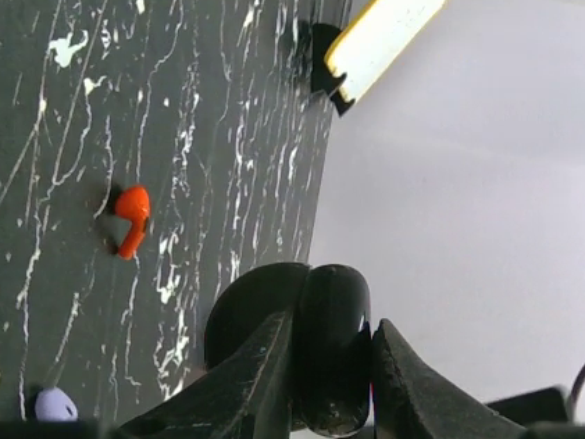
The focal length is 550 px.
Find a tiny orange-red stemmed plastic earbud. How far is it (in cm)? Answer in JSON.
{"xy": [134, 204], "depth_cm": 22.6}
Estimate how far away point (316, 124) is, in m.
0.69
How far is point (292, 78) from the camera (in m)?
0.51
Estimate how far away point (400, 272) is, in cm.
85.5
